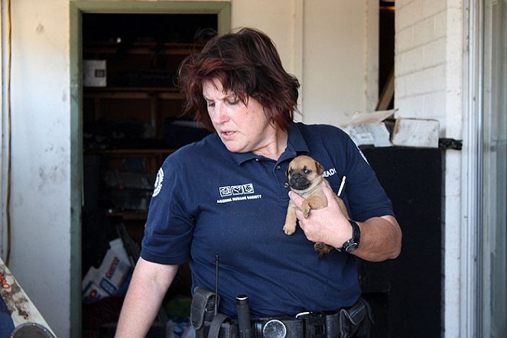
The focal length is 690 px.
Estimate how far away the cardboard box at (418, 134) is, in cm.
346.1
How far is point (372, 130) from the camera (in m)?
3.674
